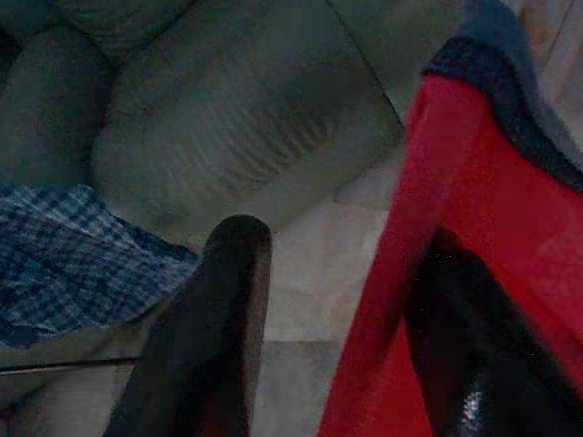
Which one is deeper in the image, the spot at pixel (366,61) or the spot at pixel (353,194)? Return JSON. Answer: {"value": "spot at pixel (353,194)"}
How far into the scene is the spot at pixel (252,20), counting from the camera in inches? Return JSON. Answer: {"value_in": 24.0}
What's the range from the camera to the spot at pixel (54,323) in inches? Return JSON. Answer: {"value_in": 20.2}
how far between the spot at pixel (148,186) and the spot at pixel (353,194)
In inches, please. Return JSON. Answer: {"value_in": 16.6}
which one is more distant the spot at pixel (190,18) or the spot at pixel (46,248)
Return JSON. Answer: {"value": "spot at pixel (190,18)"}
